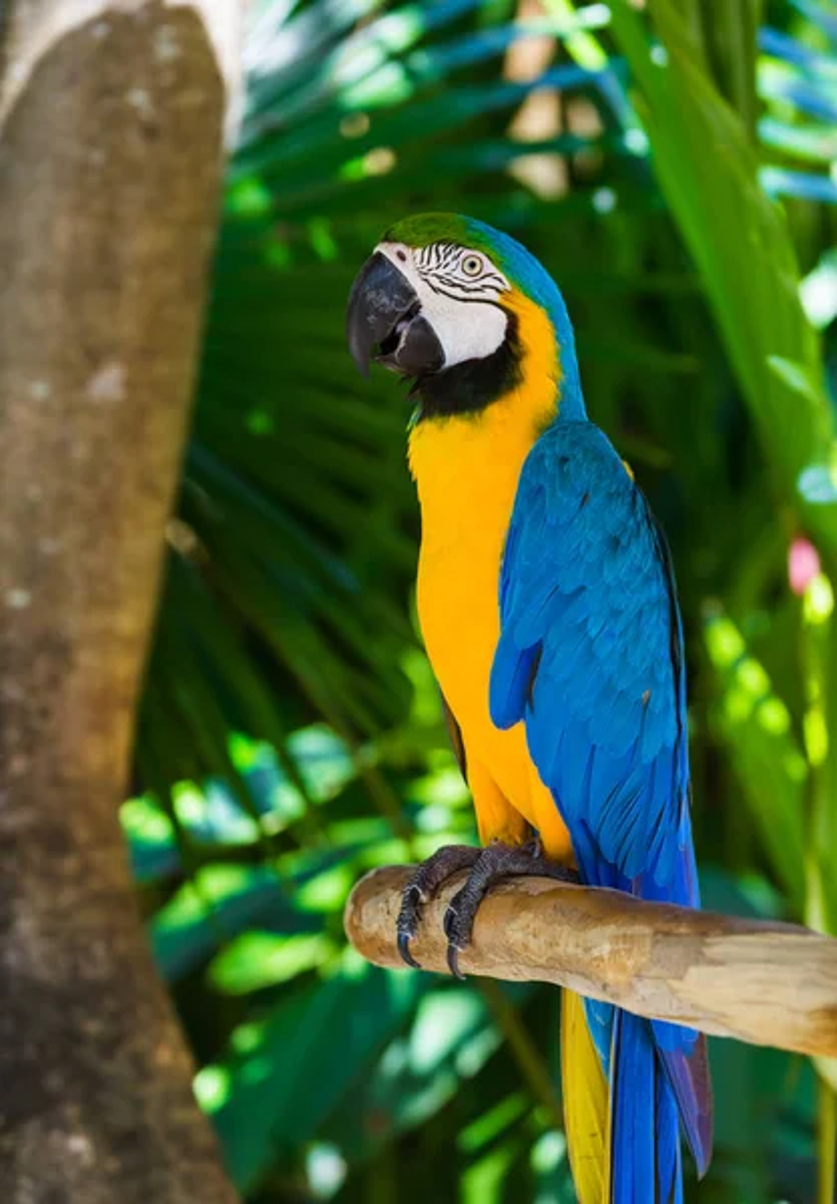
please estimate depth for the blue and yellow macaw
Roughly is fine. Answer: 1.15 m, roughly.
